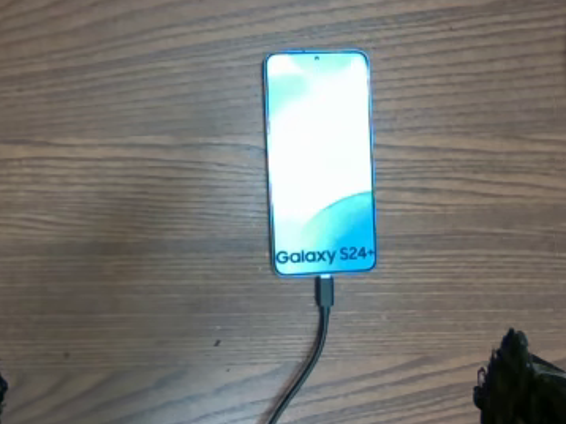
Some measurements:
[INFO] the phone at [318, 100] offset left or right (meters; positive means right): +0.047
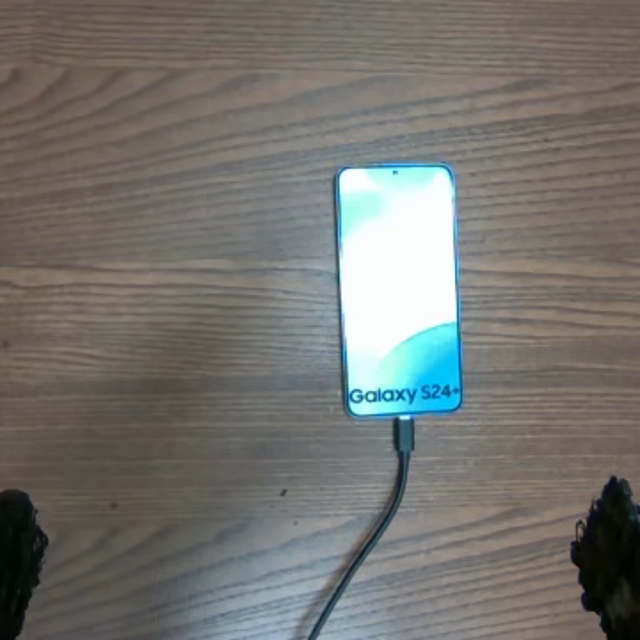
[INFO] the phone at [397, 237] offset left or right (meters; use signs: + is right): +0.048
